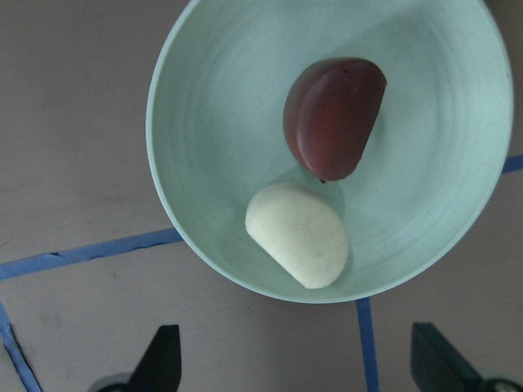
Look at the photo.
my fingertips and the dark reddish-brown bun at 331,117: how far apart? 10.1 cm
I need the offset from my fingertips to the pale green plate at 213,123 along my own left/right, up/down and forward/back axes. 4.1 cm to the left, 9.3 cm up, 6.3 cm forward
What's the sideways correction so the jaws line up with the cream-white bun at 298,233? 0.6 cm to the right
